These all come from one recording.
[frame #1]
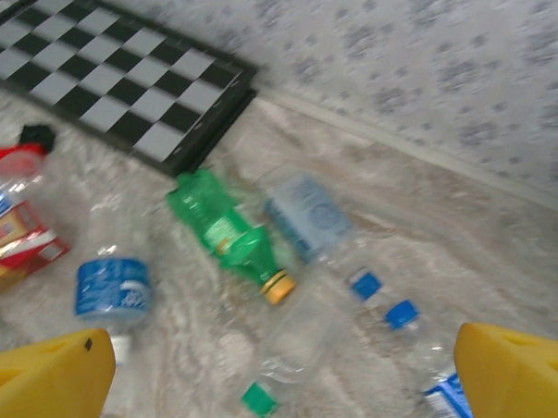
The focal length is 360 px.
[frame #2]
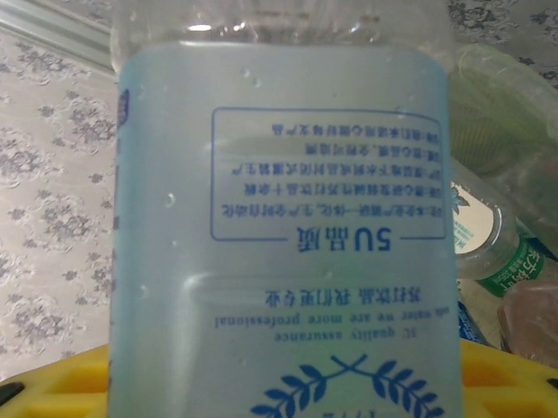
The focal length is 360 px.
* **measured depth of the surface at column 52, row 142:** 40.0 cm
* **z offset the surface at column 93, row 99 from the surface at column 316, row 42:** 35.8 cm
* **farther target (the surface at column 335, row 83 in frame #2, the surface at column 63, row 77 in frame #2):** the surface at column 63, row 77 in frame #2
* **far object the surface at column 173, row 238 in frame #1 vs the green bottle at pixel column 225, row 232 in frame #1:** the surface at column 173, row 238 in frame #1
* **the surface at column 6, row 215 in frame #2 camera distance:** 38.2 cm
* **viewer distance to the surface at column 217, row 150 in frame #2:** 5.7 cm
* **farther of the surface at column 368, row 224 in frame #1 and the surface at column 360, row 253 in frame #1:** the surface at column 368, row 224 in frame #1
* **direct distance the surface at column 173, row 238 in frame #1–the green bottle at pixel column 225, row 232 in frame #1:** 8.9 cm
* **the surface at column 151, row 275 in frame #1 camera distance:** 38.1 cm
